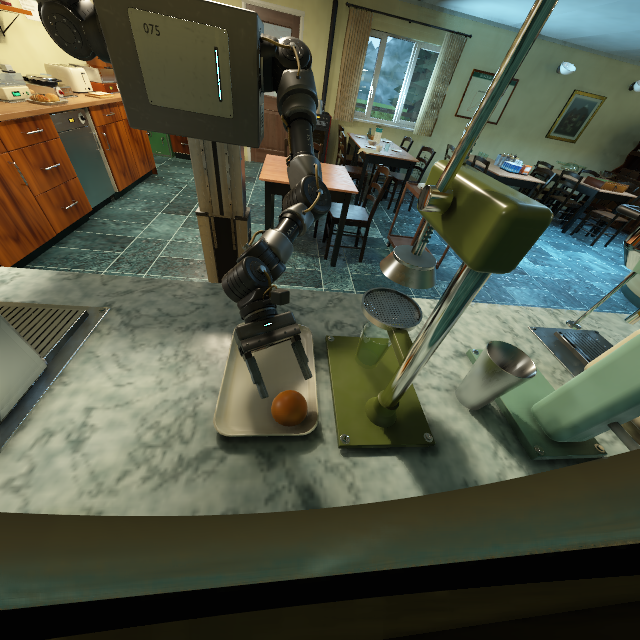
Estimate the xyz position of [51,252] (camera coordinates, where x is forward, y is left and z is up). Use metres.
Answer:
(2.123, 2.245, 0.564)

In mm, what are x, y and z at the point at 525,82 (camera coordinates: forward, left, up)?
(4483, -3629, 4194)

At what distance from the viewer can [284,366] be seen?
0.572m

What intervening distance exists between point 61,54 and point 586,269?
274.63 inches

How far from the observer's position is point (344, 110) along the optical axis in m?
4.491

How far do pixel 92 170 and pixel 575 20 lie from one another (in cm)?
614.2

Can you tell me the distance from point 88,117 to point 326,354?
3.535m

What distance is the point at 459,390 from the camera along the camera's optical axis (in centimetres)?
57.7

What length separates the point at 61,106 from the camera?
208.8cm

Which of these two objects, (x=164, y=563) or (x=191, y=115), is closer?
(x=164, y=563)

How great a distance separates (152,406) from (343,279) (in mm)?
2170

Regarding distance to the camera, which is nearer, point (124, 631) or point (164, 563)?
point (164, 563)

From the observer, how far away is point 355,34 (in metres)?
3.881

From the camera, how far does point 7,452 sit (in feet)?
1.273

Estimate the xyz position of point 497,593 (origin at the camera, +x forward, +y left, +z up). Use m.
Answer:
(1.025, -0.717, -1.104)

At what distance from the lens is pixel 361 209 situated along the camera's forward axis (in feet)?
8.748

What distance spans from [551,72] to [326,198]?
6.803m

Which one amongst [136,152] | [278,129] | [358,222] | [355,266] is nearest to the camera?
[358,222]

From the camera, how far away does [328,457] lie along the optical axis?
1.483 ft

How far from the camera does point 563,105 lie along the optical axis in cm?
475.4

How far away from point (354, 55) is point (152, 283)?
537.7 cm

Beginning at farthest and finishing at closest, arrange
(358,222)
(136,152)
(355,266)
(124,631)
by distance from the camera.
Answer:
1. (136,152)
2. (355,266)
3. (358,222)
4. (124,631)

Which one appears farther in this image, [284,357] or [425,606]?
[425,606]
